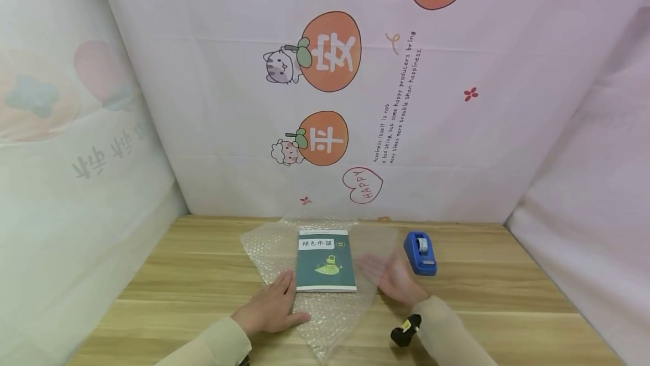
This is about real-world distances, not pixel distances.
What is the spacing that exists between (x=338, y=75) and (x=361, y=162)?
0.24 metres

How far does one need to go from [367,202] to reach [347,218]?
88mm

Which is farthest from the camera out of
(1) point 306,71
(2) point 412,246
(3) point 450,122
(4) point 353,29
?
(2) point 412,246

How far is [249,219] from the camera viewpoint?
79.1 centimetres

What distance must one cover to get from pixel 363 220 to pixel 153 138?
63.7 cm

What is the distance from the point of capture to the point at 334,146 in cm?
65.7

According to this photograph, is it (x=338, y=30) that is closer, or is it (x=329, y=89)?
(x=338, y=30)

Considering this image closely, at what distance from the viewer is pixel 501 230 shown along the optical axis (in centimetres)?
81.3

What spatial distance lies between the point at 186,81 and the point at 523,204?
96.5cm

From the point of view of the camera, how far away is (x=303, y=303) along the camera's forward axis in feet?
1.91

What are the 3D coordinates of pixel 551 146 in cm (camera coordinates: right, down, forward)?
(56.9, -10.3, 67.9)

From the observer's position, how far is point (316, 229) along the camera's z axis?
2.535ft

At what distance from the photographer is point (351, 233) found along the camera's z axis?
2.511 feet

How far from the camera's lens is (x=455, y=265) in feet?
2.31

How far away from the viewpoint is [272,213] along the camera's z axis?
802 millimetres

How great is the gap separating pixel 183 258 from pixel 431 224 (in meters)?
0.71

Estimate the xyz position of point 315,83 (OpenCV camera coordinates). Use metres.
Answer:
(-0.021, -0.240, 0.562)

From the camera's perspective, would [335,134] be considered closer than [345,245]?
Yes

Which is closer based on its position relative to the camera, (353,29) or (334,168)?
(353,29)

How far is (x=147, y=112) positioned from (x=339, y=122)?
0.47m

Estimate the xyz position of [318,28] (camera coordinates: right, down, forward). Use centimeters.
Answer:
(-1.3, -33.2, 50.0)

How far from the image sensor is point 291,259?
2.244 ft

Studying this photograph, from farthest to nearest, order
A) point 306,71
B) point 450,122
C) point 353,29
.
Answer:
point 450,122 > point 306,71 > point 353,29
